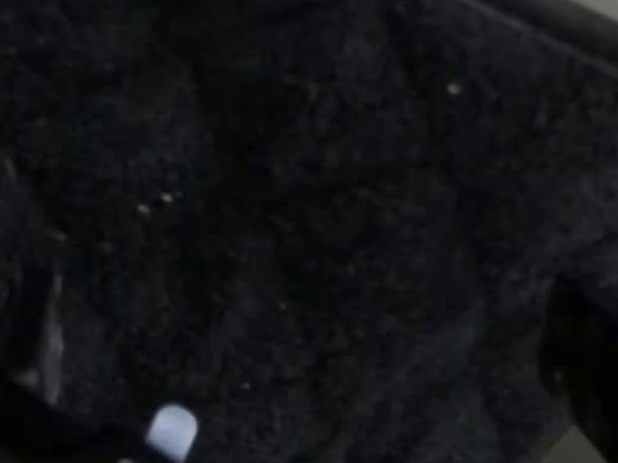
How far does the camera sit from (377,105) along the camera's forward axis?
0.16 meters

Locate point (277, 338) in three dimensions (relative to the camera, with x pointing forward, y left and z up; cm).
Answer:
(18.5, 0.7, -2.2)

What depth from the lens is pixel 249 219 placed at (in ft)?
0.55

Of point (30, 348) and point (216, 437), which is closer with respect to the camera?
point (30, 348)

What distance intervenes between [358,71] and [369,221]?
31mm

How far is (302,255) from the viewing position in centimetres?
17.4

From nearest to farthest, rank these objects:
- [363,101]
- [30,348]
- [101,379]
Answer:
[30,348], [363,101], [101,379]

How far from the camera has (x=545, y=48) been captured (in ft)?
0.52

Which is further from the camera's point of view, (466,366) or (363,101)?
(466,366)

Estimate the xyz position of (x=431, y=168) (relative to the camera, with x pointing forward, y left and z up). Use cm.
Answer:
(16.9, -2.1, 1.1)

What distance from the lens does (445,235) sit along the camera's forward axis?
0.589 feet

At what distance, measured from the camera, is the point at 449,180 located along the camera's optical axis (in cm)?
17.2

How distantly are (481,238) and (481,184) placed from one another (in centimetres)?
1.3

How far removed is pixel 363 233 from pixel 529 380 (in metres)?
0.06

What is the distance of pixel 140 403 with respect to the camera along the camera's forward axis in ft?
0.62

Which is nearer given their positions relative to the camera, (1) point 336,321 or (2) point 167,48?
(2) point 167,48

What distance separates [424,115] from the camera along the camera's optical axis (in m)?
0.16

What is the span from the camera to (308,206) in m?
0.17

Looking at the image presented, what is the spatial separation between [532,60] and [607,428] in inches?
2.39

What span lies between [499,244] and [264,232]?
0.154 feet

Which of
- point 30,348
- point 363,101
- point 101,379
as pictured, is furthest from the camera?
point 101,379

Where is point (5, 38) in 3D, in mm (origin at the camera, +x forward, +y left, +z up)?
(134, 47, 30)

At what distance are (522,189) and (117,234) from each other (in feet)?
0.25
